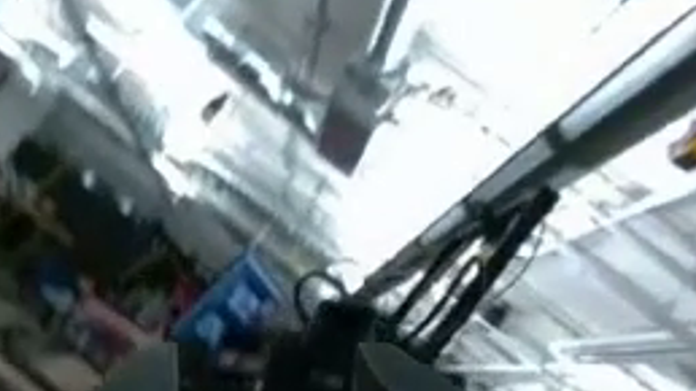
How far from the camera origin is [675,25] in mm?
2219

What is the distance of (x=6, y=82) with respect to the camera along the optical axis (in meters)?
4.715

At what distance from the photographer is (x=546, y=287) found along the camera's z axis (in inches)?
185.83

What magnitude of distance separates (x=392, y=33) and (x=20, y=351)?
240.1cm

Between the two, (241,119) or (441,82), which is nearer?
(441,82)

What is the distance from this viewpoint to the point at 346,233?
4.959m

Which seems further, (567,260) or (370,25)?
(567,260)

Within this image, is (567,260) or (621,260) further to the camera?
(567,260)

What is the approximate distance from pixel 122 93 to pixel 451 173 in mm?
1855

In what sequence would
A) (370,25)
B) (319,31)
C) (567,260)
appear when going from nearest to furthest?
1. (370,25)
2. (319,31)
3. (567,260)

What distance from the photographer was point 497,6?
136.21 inches

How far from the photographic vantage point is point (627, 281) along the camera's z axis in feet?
14.473

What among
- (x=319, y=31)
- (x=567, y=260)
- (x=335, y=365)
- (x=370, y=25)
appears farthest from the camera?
(x=567, y=260)

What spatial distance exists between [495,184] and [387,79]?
1.312 meters

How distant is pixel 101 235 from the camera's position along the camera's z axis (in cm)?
472.6

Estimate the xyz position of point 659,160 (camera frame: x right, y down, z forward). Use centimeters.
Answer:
(115.6, -12.8, 356.4)

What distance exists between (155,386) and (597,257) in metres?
4.420

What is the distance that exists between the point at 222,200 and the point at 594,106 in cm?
270.2

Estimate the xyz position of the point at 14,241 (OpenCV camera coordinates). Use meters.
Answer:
(-1.858, 0.253, 4.651)

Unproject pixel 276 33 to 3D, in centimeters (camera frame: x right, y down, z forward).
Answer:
(-37.9, -82.4, 450.2)

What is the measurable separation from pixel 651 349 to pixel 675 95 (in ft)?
8.128

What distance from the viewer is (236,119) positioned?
4923mm

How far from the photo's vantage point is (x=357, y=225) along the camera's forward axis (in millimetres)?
4967
